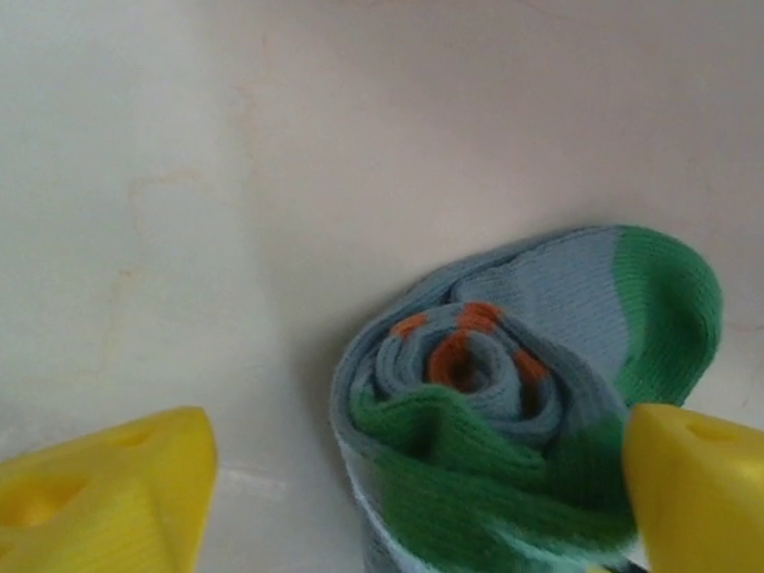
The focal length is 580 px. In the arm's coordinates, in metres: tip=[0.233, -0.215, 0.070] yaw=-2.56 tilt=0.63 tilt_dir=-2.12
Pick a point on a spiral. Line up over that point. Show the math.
Spiral: at (526, 400)
Spot straight below the gripper: (291, 332)
Offset right in the image ≈ 0.029 m
Offset up in the image ≈ -0.005 m
Image right, in the arm's axes = (cos(yaw), sin(yaw)) = (cos(-2.56), sin(-2.56)) = (-0.836, -0.549)
Image up, in the arm's axes = (-sin(yaw), cos(yaw)) = (0.549, -0.836)
Move = offset right × image right + offset up × image up = 0.029 × (-0.836, -0.549) + (-0.005) × (0.549, -0.836) = (-0.027, -0.012) m
Target = tip + move = (0.233, -0.215) + (-0.027, -0.012) = (0.206, -0.227) m
Distance to move = √((-0.027)² + (-0.012)²) = 0.030 m
Lined up already (within 0.02 m)? 0.030 ≥ 0.02, so no
